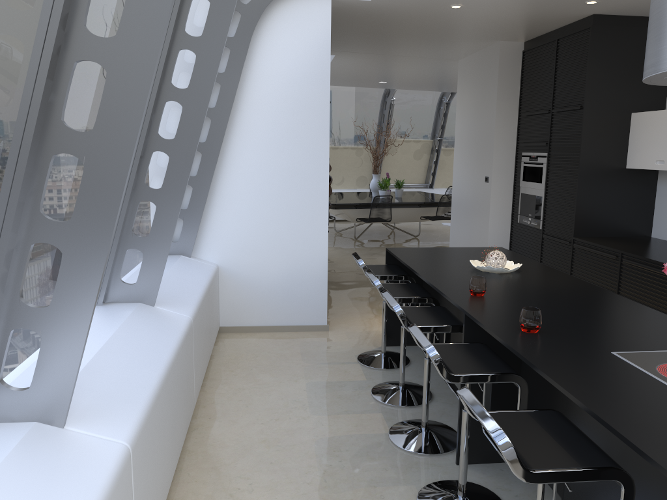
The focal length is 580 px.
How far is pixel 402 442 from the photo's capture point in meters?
3.28

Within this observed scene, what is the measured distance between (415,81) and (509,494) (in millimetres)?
8768

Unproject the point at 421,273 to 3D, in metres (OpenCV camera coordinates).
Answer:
(0.58, 0.15, 3.83)

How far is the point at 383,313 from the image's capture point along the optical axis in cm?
453

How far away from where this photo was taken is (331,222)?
13204 mm

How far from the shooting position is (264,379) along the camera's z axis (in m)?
4.20

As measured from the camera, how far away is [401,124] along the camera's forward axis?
13637mm

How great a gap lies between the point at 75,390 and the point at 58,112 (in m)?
1.08

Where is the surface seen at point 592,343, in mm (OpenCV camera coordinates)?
(1104, 399, 2464)

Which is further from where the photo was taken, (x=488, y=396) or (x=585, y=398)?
(x=488, y=396)

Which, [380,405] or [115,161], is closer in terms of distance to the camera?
[115,161]

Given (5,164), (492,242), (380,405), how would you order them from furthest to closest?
(492,242), (380,405), (5,164)

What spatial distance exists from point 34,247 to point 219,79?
303 cm

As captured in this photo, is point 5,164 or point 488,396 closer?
point 5,164

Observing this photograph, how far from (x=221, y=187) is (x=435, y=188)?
33.2 feet

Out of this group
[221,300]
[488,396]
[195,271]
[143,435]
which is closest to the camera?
[143,435]

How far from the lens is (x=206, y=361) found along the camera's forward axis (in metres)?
4.24

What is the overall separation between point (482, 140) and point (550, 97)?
3.97 ft

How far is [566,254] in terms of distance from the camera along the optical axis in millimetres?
5713

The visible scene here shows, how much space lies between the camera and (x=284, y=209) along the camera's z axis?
5.11 metres

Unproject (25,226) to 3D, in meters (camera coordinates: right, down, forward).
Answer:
(-0.98, -0.07, 1.84)

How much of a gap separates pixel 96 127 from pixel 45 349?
0.75 metres

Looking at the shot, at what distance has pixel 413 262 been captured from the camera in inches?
166
